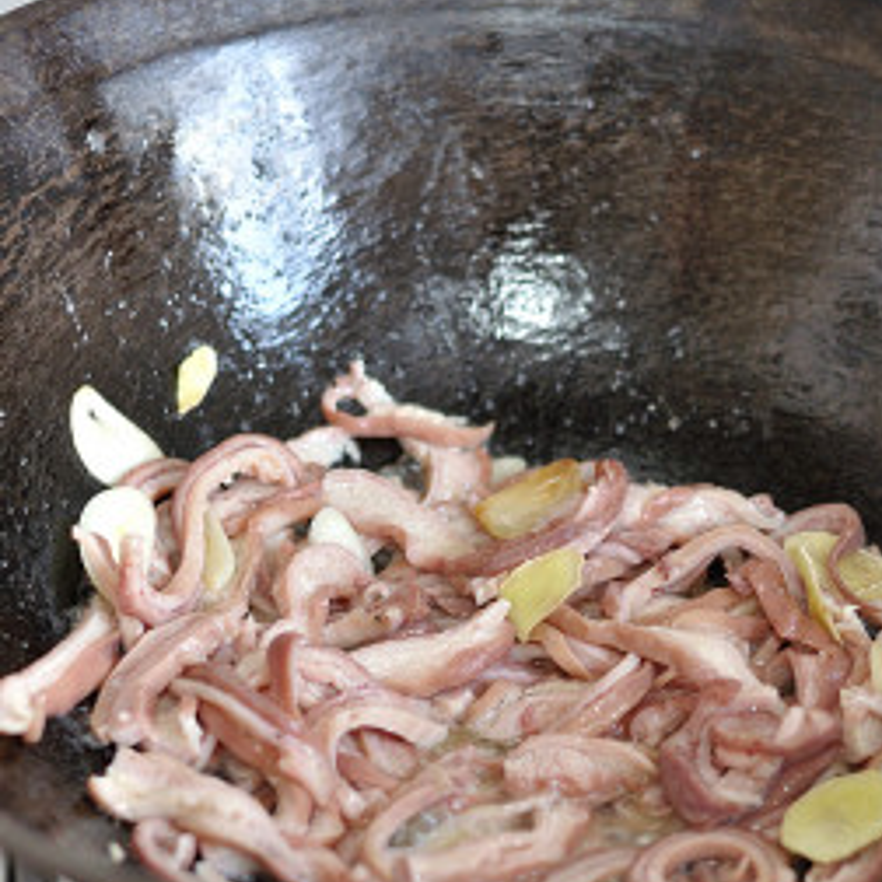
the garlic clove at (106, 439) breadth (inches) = 0.7
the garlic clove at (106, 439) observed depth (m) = 0.891
